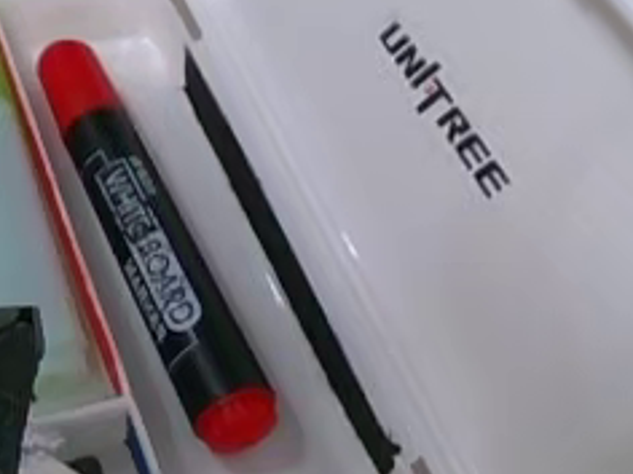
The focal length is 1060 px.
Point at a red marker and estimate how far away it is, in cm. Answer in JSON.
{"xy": [221, 386], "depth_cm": 21.2}
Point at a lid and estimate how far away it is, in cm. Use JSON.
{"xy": [537, 220], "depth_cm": 20.8}
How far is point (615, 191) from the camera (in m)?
0.20
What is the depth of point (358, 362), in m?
0.23
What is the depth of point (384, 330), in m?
0.23
